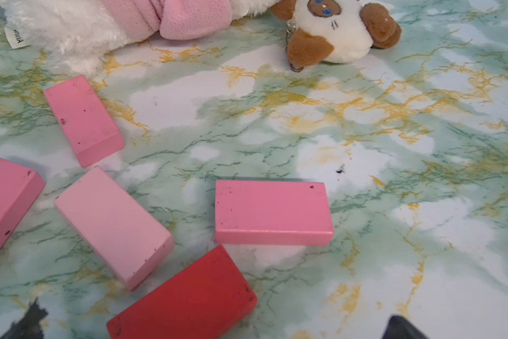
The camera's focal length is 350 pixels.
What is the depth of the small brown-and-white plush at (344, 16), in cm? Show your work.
True size ≈ 7.4 cm
Opposite edges: (289, 37), (379, 4)
Size in the image = √((379 − 289)² + (37 − 4)²) = 96 px
Distance = focal length × true size / size in the image = 350 × 7.4 / 96 = 27.0 cm
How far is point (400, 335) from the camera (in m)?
0.09
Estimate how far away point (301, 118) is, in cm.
24.8
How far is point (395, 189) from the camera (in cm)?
21.5
